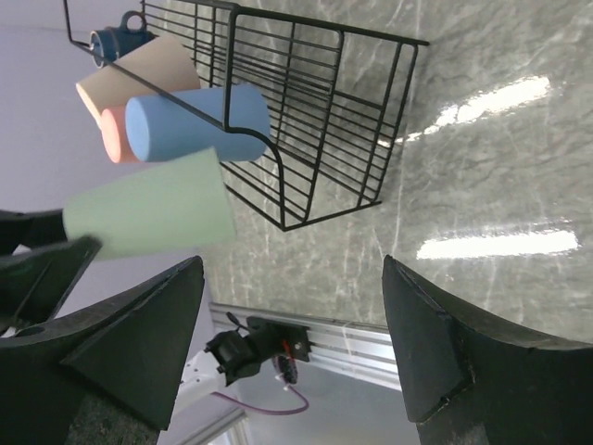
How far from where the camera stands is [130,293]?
0.340 ft

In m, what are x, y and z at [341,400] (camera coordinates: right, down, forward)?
(0.068, 0.321, 0.645)

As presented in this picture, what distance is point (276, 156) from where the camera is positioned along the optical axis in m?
0.335

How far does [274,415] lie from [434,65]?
798 millimetres

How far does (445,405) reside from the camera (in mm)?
82

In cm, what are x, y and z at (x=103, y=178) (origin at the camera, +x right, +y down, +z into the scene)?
(-46.4, -9.8, 83.9)

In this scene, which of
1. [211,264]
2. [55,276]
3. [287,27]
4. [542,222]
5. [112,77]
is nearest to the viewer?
[55,276]

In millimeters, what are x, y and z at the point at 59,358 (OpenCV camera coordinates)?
(-43, 24, 64)

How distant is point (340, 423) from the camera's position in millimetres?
662

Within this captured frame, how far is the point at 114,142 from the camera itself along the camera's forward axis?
0.400 m

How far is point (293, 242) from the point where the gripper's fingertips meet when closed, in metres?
0.500

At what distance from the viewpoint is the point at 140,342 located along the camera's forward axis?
94 millimetres

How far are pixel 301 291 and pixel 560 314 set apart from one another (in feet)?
1.317

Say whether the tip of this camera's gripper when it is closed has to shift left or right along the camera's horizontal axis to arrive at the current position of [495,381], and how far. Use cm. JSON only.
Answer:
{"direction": "right", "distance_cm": 3.7}

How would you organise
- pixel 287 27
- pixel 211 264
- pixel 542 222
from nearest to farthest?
pixel 542 222 < pixel 287 27 < pixel 211 264

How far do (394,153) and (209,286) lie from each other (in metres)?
0.666

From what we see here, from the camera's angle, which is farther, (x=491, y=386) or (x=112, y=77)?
(x=112, y=77)

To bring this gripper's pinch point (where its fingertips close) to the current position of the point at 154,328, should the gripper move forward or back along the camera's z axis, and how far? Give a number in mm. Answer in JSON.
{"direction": "back", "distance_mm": 47}

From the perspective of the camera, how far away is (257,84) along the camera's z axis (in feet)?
1.992

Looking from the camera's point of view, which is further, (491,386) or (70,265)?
(70,265)

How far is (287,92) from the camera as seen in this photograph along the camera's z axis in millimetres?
569

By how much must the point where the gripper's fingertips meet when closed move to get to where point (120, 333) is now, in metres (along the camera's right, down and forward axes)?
(-0.037, 0.008, -0.065)

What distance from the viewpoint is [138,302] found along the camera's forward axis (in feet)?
0.313

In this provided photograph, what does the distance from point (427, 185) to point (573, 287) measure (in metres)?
0.176

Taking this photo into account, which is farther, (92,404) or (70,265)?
(70,265)

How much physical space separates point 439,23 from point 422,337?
1.268ft

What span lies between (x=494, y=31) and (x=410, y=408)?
1.202 ft
